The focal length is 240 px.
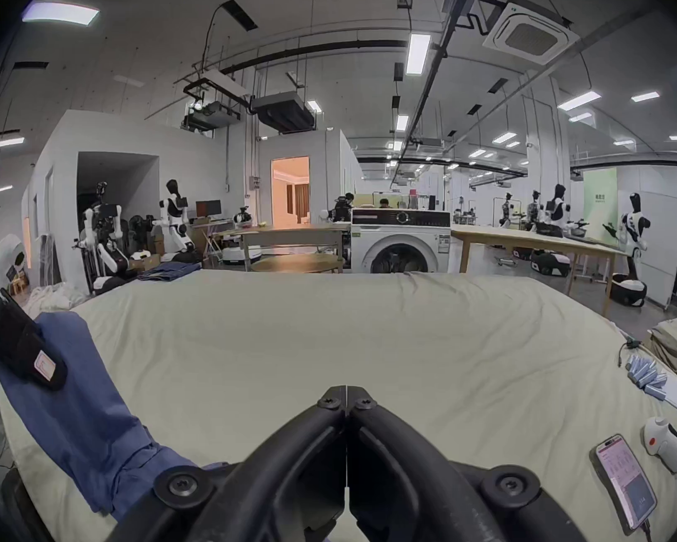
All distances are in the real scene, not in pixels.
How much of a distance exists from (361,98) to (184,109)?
5827mm

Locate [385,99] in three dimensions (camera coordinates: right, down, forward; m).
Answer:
(1.654, -6.226, 7.054)

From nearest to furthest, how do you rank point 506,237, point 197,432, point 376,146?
point 197,432 < point 506,237 < point 376,146

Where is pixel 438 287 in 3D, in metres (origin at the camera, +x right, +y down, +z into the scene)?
(0.341, 0.055, 0.760)

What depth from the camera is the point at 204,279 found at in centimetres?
95.0

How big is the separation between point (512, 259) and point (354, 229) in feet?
14.647

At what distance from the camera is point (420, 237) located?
4.284ft

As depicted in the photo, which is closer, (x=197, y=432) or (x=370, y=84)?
(x=197, y=432)

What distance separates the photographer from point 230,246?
3925mm

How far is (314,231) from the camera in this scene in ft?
5.040

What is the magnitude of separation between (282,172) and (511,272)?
6.620 metres

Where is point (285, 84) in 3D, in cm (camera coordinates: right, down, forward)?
(-171.2, -591.6, 591.5)

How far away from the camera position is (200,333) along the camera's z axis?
49.3 cm

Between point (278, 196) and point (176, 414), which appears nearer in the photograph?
point (176, 414)

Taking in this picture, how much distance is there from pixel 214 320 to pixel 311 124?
6.551 m

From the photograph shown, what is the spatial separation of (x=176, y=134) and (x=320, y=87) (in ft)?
15.353

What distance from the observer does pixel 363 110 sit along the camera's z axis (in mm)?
7444

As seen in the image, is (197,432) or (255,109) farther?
(255,109)

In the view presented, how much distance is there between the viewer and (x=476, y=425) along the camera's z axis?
0.232 m

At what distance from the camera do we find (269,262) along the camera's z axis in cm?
195.4

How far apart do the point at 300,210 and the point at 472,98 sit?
7.344 m

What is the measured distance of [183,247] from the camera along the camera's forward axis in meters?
3.318

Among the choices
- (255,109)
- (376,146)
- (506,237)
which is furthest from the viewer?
(376,146)
